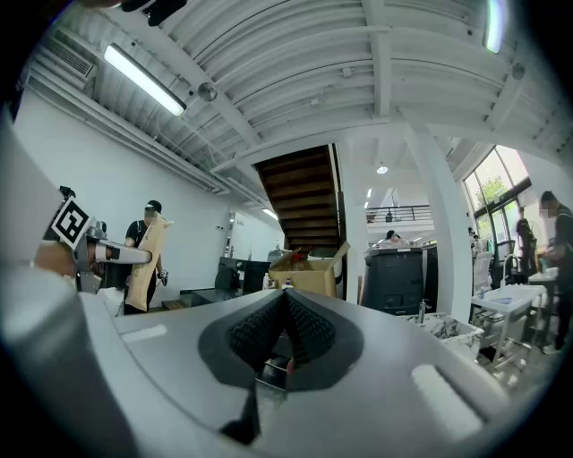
Q1. Can you tell how far the spot at pixel (408, 257) is from the camera? Tell me briefly.
A1. Looks like 3.3 ft.

Q2. Roughly how far is the spot at pixel (318, 251) from the spot at pixel (344, 120) in the actual scene? Tell me briefly.
A2. 5.9 ft

Q3. Could you work out the distance between the spot at pixel (311, 209) and the spot at pixel (408, 257)? Answer in a sentence.
A3. I get 6.1 ft.

Q4. Is it the case that the spot at pixel (318, 251) lies farther from the camera than the spot at pixel (385, 116)? (Y/N)
A4. Y

